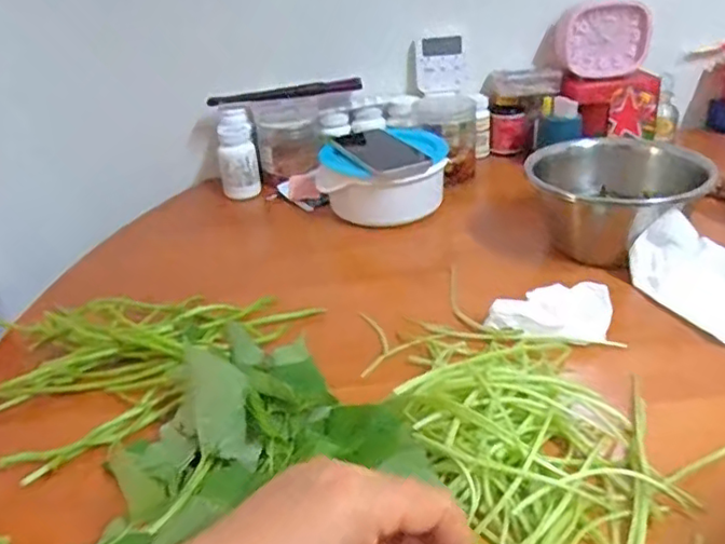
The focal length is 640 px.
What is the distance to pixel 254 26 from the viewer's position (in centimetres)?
97.0

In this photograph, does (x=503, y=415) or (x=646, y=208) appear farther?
(x=646, y=208)

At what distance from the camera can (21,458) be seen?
0.45m

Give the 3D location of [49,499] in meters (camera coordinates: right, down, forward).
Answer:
(-0.216, 0.156, 0.444)

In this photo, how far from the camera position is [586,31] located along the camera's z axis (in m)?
0.89

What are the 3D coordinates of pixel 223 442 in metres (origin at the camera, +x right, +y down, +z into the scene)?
(-0.085, 0.105, 0.397)

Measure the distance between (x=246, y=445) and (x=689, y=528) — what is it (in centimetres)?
26.8

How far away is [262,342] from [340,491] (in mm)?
295

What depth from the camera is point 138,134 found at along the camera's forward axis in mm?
930

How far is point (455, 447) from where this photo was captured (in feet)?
1.31

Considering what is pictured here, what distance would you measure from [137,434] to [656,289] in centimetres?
45.4

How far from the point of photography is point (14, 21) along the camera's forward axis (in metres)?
0.60

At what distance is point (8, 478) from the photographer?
446 millimetres

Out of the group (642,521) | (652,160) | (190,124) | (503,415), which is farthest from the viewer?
(190,124)

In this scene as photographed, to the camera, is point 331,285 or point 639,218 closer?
point 639,218

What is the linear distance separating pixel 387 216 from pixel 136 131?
1.322ft

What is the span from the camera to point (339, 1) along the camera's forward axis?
41.46 inches

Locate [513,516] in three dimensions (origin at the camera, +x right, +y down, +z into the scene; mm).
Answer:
(87, 142, 373)

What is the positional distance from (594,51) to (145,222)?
2.139 feet

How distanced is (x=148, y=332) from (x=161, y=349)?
0.02m

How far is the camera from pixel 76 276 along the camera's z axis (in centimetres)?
73.8

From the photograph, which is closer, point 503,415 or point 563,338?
point 503,415

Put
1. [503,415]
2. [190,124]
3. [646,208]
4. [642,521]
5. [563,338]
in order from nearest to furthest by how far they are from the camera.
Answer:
[642,521]
[503,415]
[563,338]
[646,208]
[190,124]
